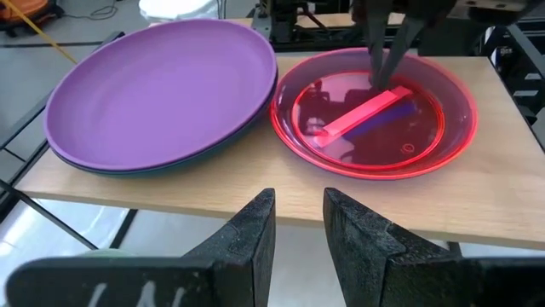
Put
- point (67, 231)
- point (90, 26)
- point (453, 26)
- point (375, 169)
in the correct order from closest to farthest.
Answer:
point (375, 169) → point (67, 231) → point (453, 26) → point (90, 26)

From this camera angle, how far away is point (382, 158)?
0.205 meters

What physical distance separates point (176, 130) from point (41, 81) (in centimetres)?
277.5

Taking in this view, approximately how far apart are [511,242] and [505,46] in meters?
0.543

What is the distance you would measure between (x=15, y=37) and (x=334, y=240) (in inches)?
159.42

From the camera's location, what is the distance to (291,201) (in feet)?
0.634

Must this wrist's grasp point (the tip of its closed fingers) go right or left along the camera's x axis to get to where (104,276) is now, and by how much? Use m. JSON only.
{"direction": "left", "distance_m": 0.032}

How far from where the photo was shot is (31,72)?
2355mm

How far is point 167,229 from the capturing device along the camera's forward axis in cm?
36.1

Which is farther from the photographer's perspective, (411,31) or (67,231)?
(67,231)

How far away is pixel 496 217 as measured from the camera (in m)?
0.173

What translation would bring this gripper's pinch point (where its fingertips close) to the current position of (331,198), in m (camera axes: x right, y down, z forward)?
(0.009, -0.005, -0.015)

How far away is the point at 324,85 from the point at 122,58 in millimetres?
206

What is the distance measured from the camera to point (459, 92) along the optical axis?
22.1 cm

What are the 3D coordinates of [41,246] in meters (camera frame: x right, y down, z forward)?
(-0.307, 0.118, 0.359)

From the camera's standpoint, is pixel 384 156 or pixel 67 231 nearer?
pixel 384 156

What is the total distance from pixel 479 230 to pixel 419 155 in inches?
2.38

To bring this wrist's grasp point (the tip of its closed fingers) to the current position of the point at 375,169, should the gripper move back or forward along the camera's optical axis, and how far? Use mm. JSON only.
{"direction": "forward", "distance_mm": 84}

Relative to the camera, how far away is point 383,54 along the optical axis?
0.249 metres

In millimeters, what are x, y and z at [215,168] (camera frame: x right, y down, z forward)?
(-47, 9, 218)

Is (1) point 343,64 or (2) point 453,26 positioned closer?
(1) point 343,64

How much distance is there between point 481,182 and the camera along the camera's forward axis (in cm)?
18.9

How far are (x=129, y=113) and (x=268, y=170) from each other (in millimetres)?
144

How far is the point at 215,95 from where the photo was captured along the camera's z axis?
10.26 inches

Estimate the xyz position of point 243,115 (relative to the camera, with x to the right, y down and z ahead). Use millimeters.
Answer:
(-26, -34, 232)

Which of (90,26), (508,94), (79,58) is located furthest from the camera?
(90,26)

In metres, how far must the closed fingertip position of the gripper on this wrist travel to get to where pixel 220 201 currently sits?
0.103
